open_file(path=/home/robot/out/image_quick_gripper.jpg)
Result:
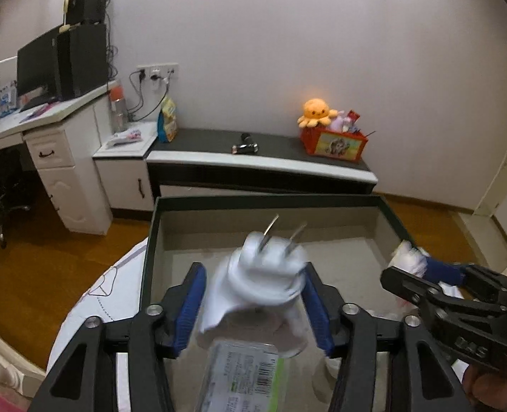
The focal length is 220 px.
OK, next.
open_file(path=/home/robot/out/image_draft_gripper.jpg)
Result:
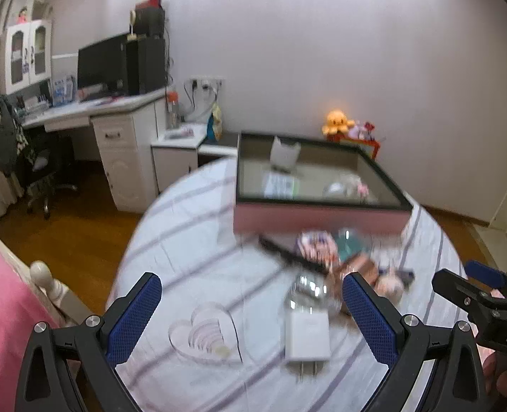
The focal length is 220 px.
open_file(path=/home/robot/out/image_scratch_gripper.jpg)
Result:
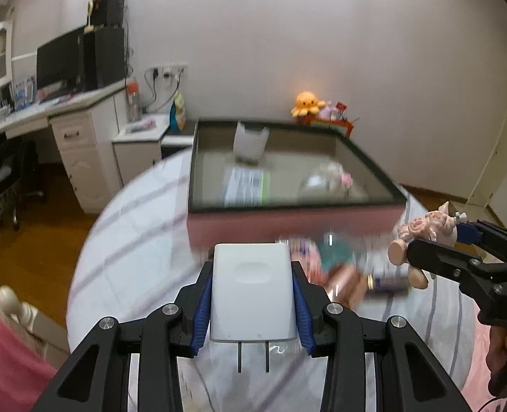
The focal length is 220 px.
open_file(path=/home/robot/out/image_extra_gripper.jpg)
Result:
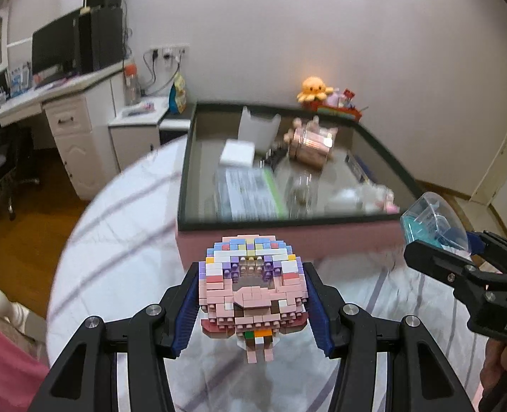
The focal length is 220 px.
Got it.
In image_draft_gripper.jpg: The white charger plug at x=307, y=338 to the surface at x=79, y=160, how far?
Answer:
248.4 centimetres
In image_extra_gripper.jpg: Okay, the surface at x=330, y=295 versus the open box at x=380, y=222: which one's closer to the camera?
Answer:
the surface at x=330, y=295
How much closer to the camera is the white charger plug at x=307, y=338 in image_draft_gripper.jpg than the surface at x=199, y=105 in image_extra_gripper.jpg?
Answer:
13.1 centimetres
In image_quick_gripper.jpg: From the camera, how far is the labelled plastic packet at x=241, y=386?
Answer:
11.0 centimetres
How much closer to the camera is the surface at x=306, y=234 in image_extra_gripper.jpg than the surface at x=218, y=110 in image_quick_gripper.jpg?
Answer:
96.4 centimetres
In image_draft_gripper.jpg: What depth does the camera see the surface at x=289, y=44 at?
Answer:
109.1 centimetres
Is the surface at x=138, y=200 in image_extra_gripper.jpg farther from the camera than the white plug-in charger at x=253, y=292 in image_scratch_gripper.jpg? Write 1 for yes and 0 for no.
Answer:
1
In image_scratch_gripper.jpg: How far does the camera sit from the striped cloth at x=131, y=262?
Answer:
19.2 centimetres
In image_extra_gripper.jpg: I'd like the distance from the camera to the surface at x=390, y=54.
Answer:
97.7 centimetres
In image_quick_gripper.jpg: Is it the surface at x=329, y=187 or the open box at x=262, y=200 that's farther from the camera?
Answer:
the surface at x=329, y=187
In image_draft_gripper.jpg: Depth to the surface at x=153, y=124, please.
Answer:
115.3 centimetres
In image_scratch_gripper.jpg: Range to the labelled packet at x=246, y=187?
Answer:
25.4 centimetres
